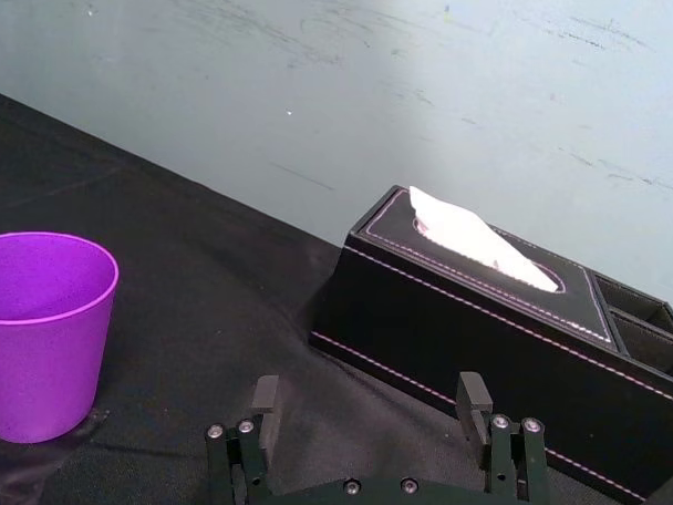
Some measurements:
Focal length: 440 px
So which is further, the purple cup at (x=44, y=331) or the surface at (x=418, y=440)? Of the purple cup at (x=44, y=331) and the surface at (x=418, y=440), the more remote from the camera is the surface at (x=418, y=440).
please estimate depth for the black tissue box at (x=482, y=349)
In mm, please. The camera's distance to the black tissue box at (x=482, y=349) comes out to 268 mm.
So is the surface at (x=549, y=444) further from the camera than 100 mm, would you say? Yes.
which is nearer, the surface at (x=234, y=323) or the surface at (x=186, y=394) Out of the surface at (x=234, y=323) and the surface at (x=186, y=394), closest to the camera is the surface at (x=186, y=394).
